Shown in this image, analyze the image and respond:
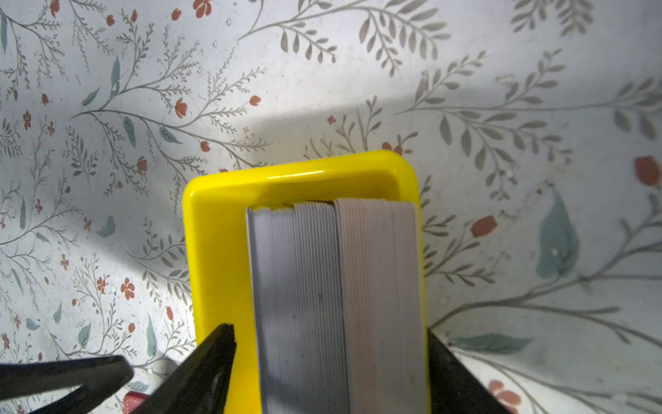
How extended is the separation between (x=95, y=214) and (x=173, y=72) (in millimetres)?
135

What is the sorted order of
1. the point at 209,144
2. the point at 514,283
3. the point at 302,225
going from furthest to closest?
the point at 209,144, the point at 514,283, the point at 302,225

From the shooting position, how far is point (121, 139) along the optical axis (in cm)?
17.3

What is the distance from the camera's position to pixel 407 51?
4.11 inches

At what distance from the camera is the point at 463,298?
4.14 inches

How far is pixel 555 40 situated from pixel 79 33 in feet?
1.011

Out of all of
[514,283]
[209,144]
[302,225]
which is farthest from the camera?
[209,144]

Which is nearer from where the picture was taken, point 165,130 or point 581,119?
point 581,119

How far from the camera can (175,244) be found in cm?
16.2

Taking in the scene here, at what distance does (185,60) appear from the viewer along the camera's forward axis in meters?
0.147

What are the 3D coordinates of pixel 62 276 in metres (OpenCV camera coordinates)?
(-0.253, 0.061, 0.216)

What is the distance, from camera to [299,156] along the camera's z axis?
126 millimetres

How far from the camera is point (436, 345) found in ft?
0.269

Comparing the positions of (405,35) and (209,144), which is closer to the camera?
(405,35)

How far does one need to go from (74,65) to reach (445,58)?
0.279m

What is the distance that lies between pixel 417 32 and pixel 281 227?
0.318ft

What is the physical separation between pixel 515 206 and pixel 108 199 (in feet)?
0.871

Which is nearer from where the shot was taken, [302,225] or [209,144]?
[302,225]

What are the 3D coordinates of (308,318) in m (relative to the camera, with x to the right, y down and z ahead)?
(-0.007, 0.033, 0.076)

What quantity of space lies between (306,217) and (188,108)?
0.128 m

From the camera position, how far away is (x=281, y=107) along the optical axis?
0.127 meters

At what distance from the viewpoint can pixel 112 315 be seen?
0.193m

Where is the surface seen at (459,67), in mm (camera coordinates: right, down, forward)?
(53, -54, 98)
